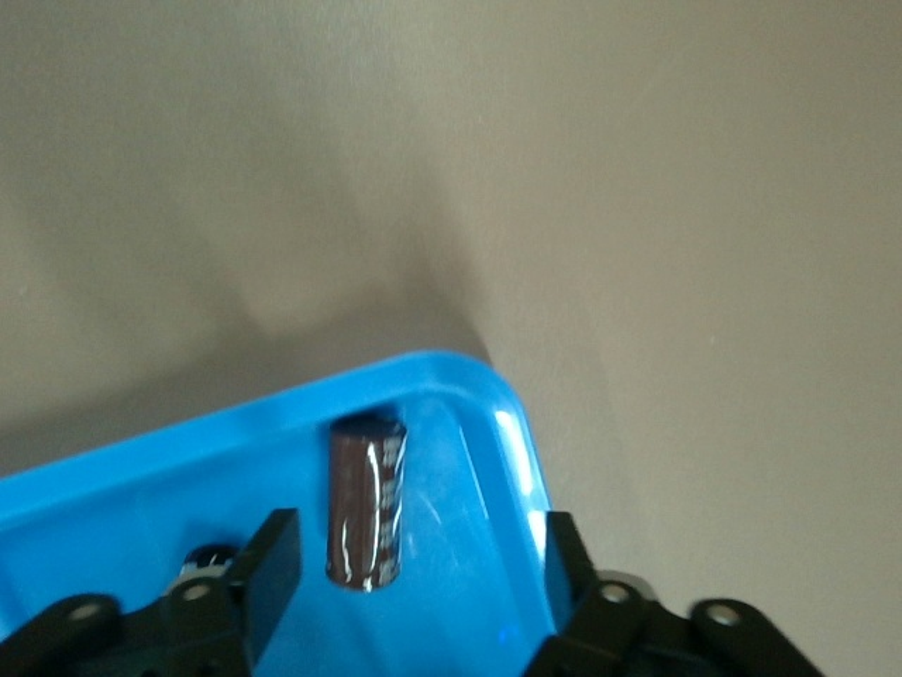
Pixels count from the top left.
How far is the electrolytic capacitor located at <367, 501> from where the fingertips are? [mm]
41
